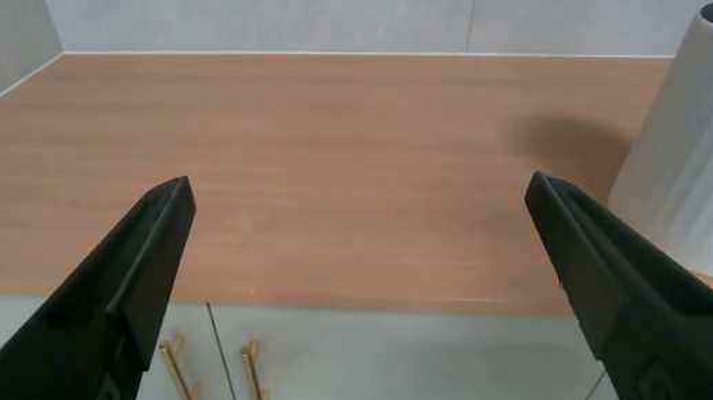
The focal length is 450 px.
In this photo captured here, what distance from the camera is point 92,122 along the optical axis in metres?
0.616

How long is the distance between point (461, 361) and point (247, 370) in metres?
0.220

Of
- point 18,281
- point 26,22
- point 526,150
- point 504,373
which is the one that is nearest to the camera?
point 18,281

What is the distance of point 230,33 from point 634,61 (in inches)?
30.90

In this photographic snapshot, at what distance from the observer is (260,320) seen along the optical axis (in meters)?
0.419

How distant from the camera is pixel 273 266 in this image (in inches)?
15.56

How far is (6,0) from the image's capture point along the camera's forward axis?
703 millimetres

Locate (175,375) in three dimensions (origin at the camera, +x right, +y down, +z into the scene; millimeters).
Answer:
(-190, 184, 450)

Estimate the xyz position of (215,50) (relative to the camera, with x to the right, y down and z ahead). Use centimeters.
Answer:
(-28.4, -29.9, 88.0)

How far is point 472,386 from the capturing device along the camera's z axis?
49.6 centimetres

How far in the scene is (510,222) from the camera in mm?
464

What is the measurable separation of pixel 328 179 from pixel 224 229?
5.45 inches

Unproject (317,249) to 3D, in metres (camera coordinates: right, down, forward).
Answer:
(-0.037, 0.047, 0.415)

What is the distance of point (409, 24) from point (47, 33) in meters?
0.686

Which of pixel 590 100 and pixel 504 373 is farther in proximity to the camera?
pixel 590 100

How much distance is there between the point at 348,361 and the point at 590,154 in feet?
1.321

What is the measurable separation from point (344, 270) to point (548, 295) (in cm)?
17.5

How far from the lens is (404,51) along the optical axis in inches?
35.14

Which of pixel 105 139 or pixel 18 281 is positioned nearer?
pixel 18 281

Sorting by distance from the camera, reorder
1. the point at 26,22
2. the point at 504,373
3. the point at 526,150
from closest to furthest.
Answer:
1. the point at 504,373
2. the point at 526,150
3. the point at 26,22

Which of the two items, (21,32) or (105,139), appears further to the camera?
(21,32)

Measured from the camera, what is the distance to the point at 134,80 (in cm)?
75.0

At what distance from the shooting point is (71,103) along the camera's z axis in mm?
666
